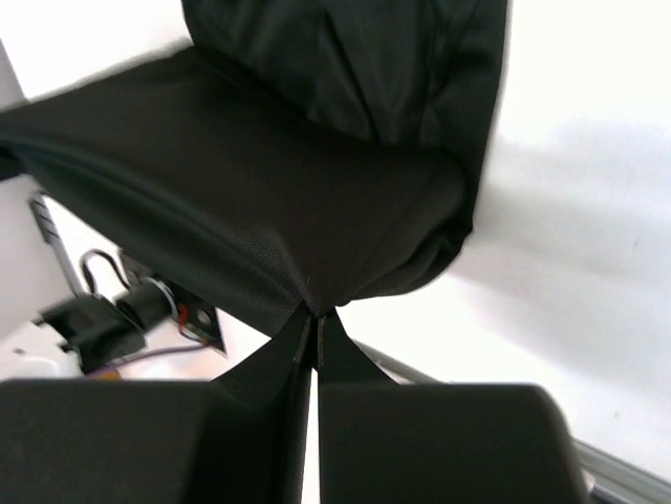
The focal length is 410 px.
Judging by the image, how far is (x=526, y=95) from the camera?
0.213 m

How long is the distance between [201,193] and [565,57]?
0.600 feet

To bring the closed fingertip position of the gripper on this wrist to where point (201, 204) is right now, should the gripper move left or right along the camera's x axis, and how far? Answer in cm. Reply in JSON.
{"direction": "left", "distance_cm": 5.0}

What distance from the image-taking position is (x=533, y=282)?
263mm

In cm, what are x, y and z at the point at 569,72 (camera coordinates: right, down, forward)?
(11.4, -9.0, 19.7)

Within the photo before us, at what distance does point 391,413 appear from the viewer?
32 millimetres

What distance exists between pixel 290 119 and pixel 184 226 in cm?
12.6

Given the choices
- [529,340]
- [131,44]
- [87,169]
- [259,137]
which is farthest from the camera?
[131,44]

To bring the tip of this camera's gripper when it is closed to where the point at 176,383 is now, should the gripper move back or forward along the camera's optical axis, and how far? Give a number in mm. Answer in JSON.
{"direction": "back", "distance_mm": 116}

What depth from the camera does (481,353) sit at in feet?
1.036

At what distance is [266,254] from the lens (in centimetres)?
15.4

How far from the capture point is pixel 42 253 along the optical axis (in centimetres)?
75.2

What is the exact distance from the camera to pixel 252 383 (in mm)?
74

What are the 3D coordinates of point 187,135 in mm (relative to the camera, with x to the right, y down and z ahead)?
(-79, -65, 216)

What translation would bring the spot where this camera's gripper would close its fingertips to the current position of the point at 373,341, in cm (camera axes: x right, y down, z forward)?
(4.2, 6.1, 23.3)

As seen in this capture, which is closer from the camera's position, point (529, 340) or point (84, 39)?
point (529, 340)

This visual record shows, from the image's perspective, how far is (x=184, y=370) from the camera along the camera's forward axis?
679 millimetres

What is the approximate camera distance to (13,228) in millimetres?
695

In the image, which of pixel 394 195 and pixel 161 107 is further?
pixel 161 107

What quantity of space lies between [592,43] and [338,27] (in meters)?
0.139

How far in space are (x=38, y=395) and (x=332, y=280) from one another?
0.114 m

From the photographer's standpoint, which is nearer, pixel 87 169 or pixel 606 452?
pixel 87 169

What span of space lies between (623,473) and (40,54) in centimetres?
69.9

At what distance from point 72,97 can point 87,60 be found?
0.240 metres

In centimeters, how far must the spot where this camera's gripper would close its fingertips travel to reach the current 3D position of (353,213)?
5.2

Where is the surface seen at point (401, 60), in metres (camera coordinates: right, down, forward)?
(0.038, -0.114, 0.236)

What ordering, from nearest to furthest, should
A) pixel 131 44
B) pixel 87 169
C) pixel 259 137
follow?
pixel 87 169 < pixel 259 137 < pixel 131 44
